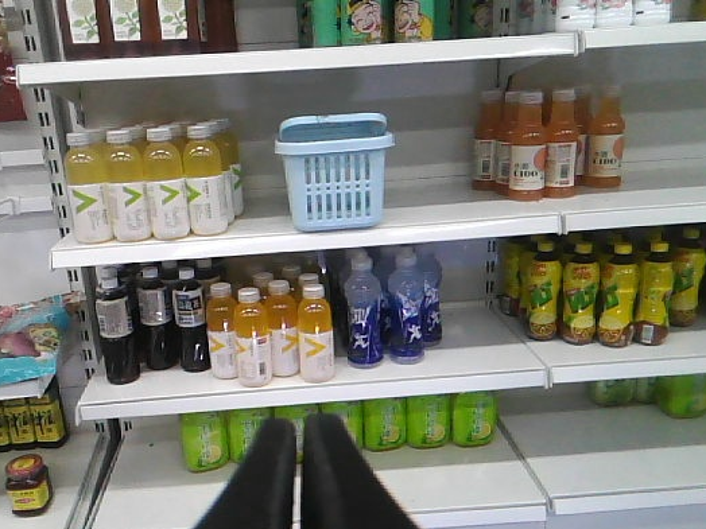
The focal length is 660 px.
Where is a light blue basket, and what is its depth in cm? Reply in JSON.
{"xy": [332, 154], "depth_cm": 108.5}
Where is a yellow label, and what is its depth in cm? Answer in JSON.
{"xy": [28, 498], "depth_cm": 131.3}
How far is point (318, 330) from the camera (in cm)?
122.4
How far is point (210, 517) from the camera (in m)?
0.08
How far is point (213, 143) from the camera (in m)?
1.13
